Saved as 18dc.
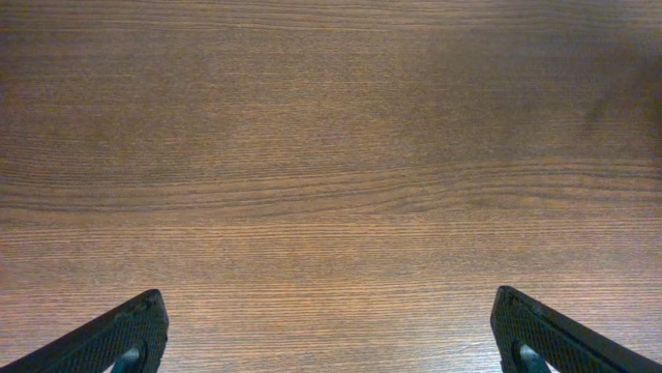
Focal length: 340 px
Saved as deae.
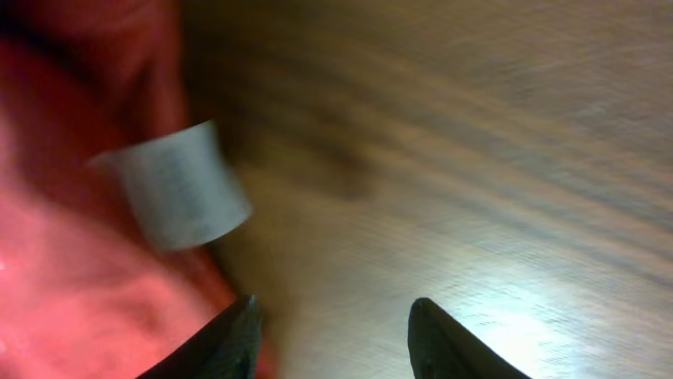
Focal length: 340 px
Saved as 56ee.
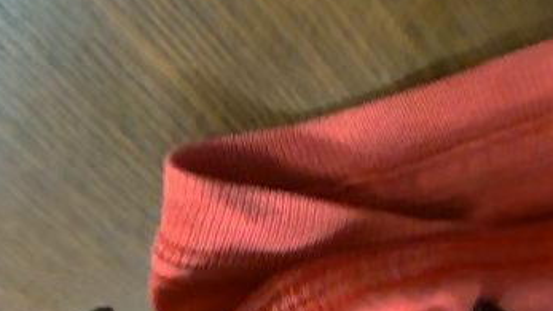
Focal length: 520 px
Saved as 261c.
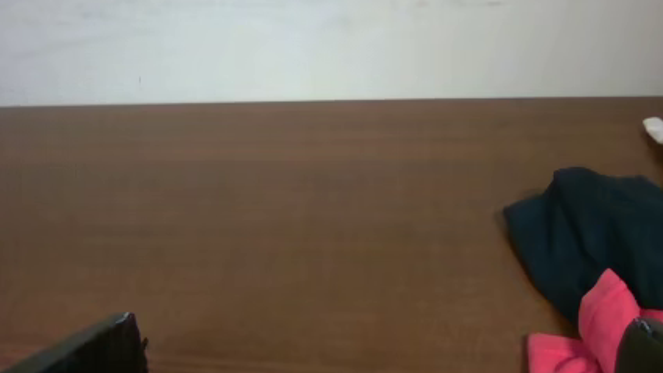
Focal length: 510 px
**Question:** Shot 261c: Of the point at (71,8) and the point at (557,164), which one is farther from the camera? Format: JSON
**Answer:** {"value": "point at (71,8)"}

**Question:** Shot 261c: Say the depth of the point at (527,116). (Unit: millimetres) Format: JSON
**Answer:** {"value_mm": 549}

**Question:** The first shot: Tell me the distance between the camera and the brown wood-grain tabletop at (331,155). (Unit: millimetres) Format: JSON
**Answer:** {"value_mm": 281}

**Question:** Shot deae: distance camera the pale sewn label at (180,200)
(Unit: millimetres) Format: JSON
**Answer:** {"value_mm": 126}

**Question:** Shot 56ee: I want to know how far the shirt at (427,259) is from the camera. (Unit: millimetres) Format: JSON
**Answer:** {"value_mm": 109}

